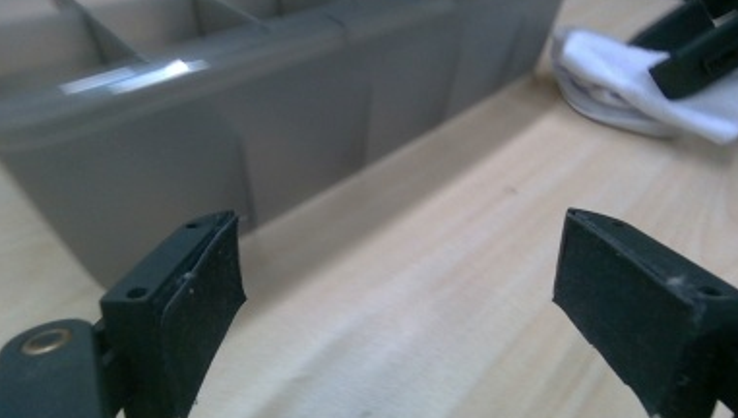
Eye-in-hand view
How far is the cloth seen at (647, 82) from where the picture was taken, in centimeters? about 22 cm
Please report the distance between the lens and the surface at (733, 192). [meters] about 0.21 m
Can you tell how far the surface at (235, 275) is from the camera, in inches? about 4 in
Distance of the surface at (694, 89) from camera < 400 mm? yes
